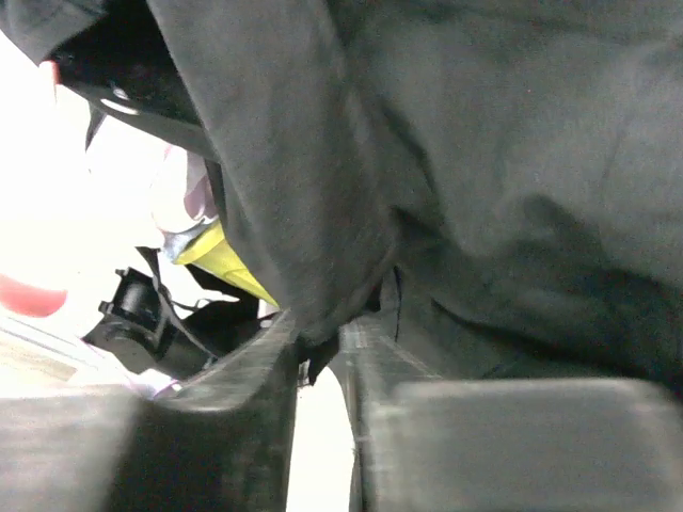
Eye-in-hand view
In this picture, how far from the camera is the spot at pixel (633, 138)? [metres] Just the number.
0.092

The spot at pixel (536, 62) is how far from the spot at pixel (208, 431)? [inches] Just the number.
4.3

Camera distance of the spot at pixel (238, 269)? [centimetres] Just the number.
32.4

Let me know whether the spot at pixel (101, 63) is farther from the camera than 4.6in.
yes

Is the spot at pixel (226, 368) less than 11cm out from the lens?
yes

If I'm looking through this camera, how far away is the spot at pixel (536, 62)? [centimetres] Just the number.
10.3

